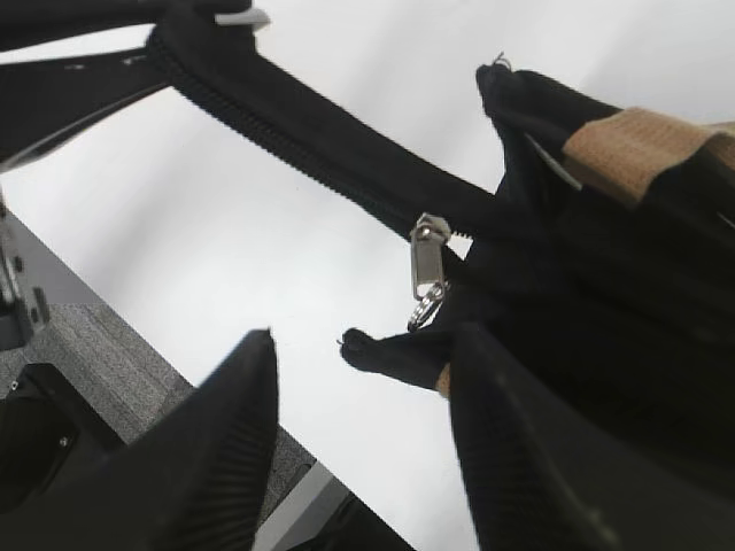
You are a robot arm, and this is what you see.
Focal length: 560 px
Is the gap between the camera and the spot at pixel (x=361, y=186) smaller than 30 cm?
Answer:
yes
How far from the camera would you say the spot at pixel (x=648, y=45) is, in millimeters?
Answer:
320 mm
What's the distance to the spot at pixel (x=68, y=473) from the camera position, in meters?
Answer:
0.436 m
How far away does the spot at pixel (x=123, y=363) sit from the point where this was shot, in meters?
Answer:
1.379 m
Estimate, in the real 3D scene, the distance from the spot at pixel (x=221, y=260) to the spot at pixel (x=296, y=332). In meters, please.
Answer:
0.088 m
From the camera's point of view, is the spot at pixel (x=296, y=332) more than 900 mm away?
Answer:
no
